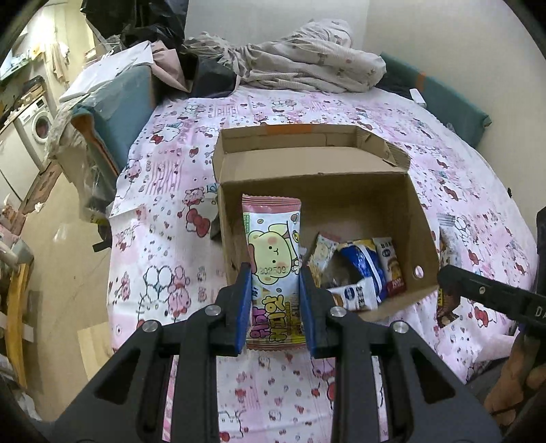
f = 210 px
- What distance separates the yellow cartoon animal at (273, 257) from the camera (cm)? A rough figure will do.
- 12 cm.
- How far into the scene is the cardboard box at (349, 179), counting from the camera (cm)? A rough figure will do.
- 27 cm.
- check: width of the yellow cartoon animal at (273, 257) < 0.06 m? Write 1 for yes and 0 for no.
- 1
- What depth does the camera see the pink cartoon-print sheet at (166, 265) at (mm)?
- 304 mm.
